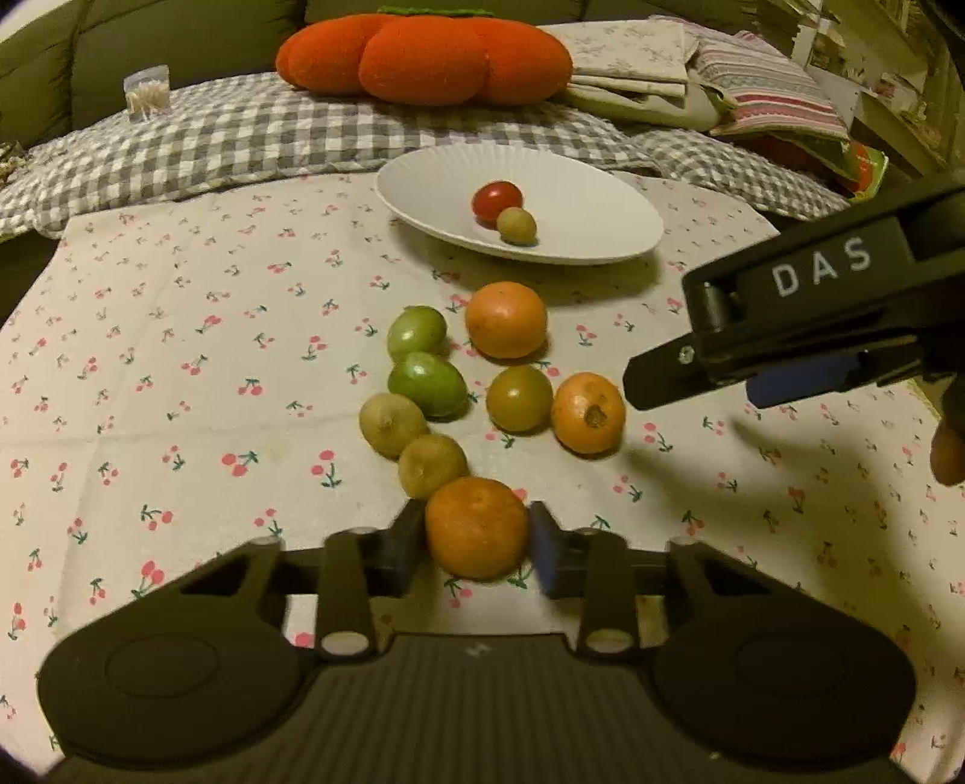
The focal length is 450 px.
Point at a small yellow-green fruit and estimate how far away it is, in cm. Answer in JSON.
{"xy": [517, 224], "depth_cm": 29.2}
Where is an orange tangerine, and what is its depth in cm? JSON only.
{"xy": [477, 529], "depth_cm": 13.0}
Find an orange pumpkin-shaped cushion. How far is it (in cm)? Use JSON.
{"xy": [423, 55], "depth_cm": 32.7}
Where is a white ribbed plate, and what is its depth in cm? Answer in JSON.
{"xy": [604, 200], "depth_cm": 33.4}
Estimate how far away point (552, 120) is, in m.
0.44
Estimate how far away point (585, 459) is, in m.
0.19
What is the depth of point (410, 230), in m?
0.31
